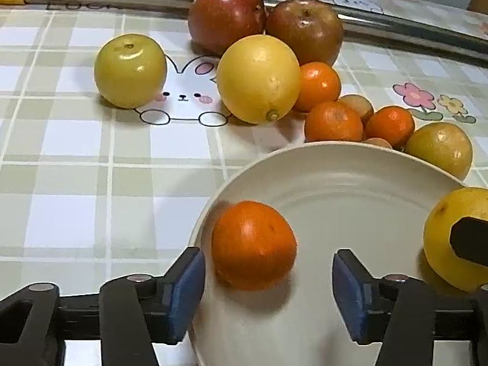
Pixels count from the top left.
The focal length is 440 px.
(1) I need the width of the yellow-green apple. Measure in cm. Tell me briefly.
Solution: Approximately 4.5 cm.
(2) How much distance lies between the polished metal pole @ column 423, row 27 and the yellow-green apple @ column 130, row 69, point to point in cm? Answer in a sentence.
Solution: The distance is about 32.3 cm.
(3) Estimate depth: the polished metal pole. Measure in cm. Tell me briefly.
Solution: 43.8 cm from the camera.
